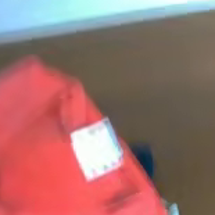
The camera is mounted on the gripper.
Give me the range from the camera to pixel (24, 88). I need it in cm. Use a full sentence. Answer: Pixel (24, 88) has a depth from the camera of 42 cm.
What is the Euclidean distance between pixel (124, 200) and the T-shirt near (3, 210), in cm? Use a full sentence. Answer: The distance from pixel (124, 200) to the T-shirt near (3, 210) is 9 cm.
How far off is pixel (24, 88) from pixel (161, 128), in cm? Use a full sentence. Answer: Measured point to point, pixel (161, 128) and pixel (24, 88) are 22 cm apart.
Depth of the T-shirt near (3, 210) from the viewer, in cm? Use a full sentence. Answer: Looking through the camera, the T-shirt near (3, 210) is about 35 cm away.
